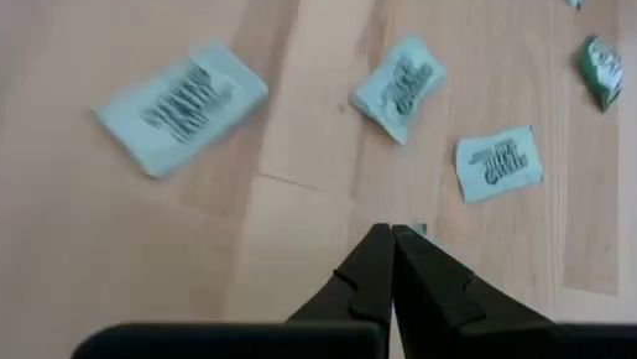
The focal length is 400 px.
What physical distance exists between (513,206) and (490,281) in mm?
46

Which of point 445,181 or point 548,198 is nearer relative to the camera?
point 445,181

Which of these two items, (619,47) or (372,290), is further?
(619,47)

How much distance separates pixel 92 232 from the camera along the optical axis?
15.2cm

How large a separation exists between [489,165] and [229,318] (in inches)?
6.13

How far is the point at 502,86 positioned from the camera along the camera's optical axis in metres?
0.23

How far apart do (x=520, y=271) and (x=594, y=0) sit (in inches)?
8.43

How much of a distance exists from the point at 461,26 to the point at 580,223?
14.2 centimetres

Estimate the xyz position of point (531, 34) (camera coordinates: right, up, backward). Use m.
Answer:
(0.139, 0.095, -0.248)

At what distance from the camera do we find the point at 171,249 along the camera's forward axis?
16.0cm

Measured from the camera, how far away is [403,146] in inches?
7.96

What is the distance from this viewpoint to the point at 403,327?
0.292 feet

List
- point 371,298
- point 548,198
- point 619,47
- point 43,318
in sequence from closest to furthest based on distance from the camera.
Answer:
point 371,298, point 43,318, point 548,198, point 619,47

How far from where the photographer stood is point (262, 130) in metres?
0.18

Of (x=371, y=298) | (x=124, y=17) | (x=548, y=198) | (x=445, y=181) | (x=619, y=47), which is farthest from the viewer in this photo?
(x=619, y=47)

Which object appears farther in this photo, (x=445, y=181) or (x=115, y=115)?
(x=445, y=181)

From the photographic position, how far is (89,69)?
0.16 metres

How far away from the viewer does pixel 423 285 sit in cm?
7.2

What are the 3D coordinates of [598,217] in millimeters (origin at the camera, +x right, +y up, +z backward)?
(180, -24, -243)

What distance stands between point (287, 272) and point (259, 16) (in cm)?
11.7

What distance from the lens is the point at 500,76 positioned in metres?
0.23

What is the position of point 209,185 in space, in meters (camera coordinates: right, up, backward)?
(-0.044, -0.002, -0.168)

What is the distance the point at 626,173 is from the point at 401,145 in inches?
7.08
